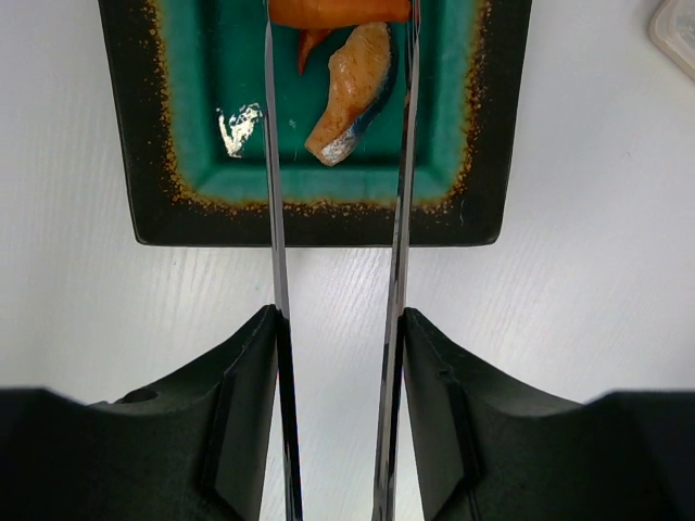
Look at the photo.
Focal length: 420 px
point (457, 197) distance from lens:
0.242 m.
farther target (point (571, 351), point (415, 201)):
Point (571, 351).
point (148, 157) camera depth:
0.222 m.
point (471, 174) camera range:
0.238 m.
